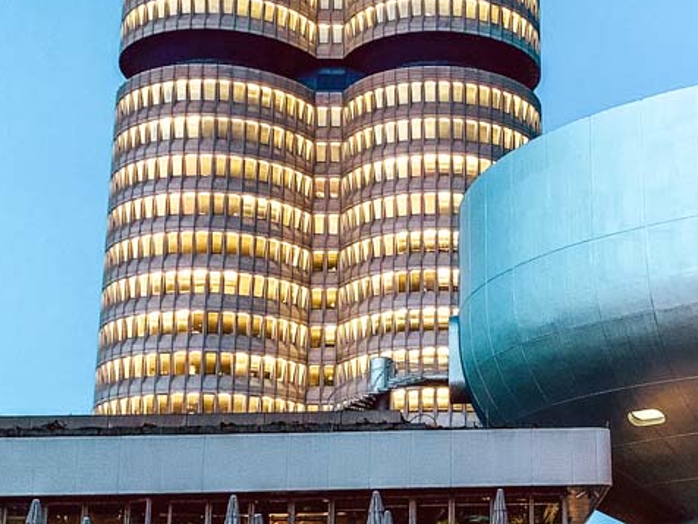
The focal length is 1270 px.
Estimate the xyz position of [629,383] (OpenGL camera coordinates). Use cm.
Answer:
(935, -407, -4140)

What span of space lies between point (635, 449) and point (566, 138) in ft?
37.6

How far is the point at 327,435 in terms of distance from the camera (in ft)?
172

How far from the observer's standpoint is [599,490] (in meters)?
47.0

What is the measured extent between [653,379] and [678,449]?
371 cm

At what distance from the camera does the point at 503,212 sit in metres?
46.0

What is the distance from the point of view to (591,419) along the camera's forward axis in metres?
44.7

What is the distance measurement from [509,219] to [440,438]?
10.3 m

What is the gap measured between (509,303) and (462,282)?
566 centimetres

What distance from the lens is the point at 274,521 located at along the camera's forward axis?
58.4 m

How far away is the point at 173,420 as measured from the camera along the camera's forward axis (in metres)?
70.9

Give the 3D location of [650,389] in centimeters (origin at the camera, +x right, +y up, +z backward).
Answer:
(995, -423, -4098)

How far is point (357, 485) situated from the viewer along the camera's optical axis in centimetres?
5168

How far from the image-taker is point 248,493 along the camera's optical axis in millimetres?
53332

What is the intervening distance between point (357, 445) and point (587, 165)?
16.7 meters

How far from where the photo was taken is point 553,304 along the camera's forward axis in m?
42.4

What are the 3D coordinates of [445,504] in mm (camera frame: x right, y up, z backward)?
(4057, -10188, -53145)
